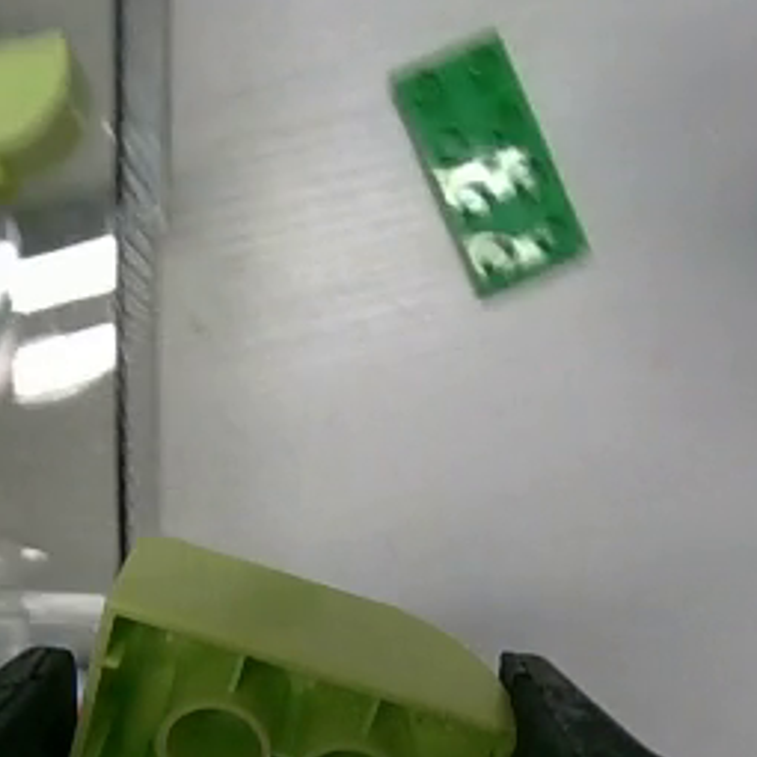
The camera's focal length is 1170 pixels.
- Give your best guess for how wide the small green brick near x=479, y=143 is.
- Approximately 3.2 cm.
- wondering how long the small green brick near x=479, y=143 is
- Approximately 6.3 cm.
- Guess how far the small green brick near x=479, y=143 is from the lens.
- Approximately 31.3 cm.
